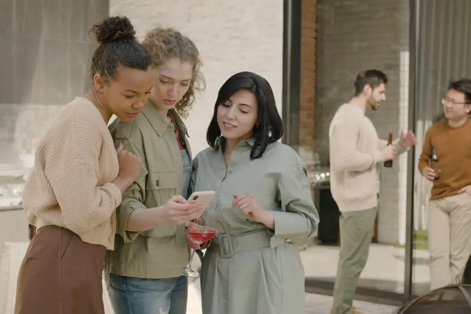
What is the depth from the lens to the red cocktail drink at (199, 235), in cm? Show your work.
Edges: (186, 233), (216, 233)
Actual size across the view ≈ 9.6 cm
Size in the image = 216 - 186 = 30 px
Focal length ≈ 710 px
Distance from the camera = focal length × actual size / size in the image = 710 × 9.6 / 30 = 227.2 cm
